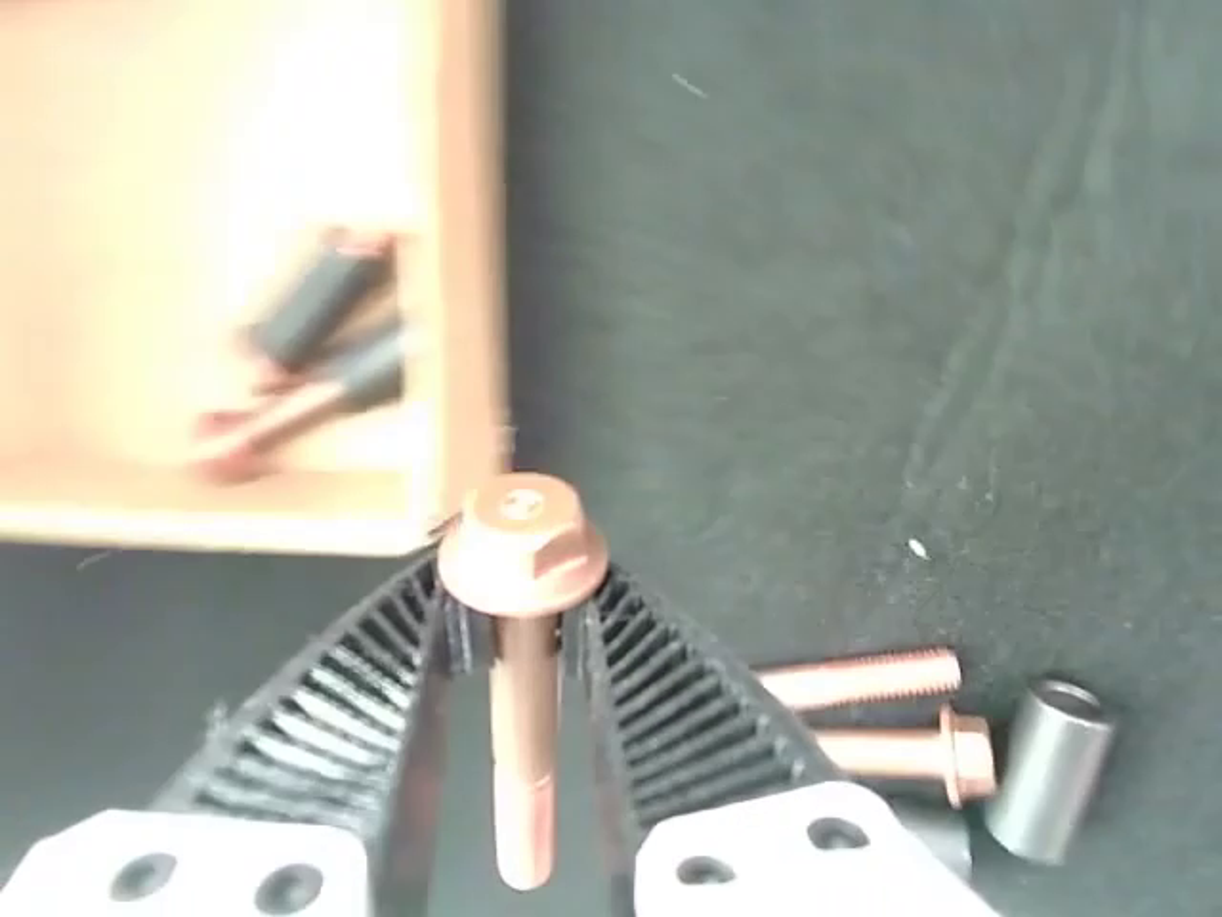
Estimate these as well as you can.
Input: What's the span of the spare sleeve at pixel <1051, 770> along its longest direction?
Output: My estimate is 4.1 cm.
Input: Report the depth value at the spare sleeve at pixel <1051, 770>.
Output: It's roughly 19.3 cm from the lens.
